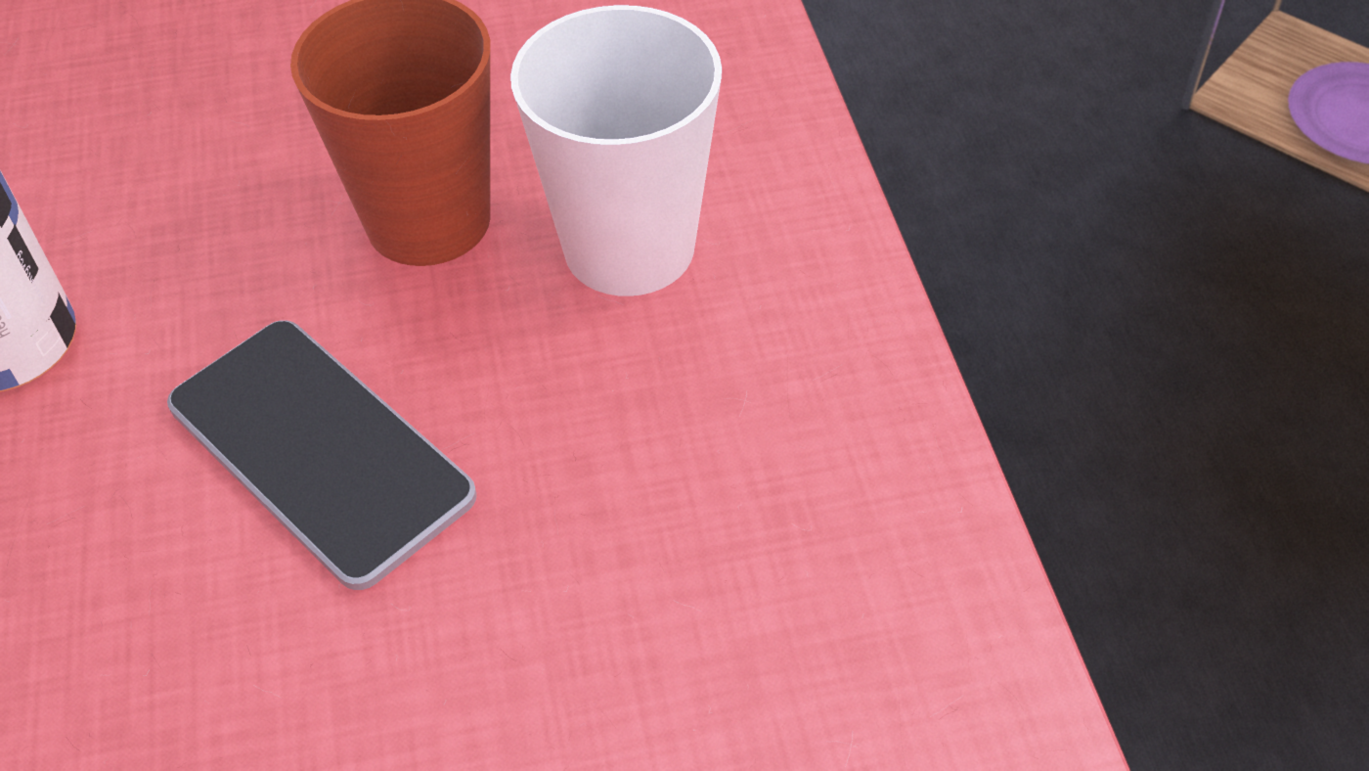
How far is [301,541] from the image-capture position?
622mm

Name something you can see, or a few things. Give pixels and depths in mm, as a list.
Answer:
- phone (323, 453): 645 mm

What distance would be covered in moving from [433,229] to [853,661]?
0.28 m

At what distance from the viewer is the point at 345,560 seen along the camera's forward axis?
2.007 feet

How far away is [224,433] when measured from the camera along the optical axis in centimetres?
65.3

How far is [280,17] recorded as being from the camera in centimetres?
84.4

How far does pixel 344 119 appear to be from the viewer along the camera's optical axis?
2.086 ft

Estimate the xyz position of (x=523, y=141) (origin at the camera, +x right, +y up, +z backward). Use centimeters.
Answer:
(-8.4, 12.7, -77.6)

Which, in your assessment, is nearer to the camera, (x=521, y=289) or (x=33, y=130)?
(x=521, y=289)

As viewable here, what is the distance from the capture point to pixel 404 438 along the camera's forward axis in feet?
2.13

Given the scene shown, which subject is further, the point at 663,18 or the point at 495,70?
the point at 495,70

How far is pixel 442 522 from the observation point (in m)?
0.62

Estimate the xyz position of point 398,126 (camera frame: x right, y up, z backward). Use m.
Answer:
(-0.122, 0.110, -0.637)

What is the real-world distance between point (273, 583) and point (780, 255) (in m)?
0.28

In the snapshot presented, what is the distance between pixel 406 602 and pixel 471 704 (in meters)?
0.06

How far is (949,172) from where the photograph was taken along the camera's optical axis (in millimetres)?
2087

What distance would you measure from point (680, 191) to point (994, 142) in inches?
61.18

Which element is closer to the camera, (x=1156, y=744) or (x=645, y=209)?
(x=645, y=209)
